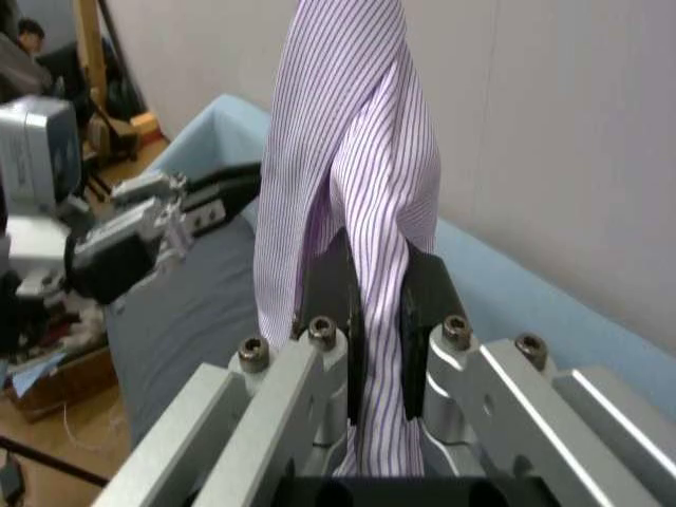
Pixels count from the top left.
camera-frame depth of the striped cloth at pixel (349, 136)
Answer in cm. roughly 12.9cm
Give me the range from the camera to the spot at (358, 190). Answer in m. roughly 0.123m
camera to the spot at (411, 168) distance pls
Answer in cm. roughly 12.7cm
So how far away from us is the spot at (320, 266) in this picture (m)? roughly 0.119m
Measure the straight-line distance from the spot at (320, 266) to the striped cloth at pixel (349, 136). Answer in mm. roughly 39mm
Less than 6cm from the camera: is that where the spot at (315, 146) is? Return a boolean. false
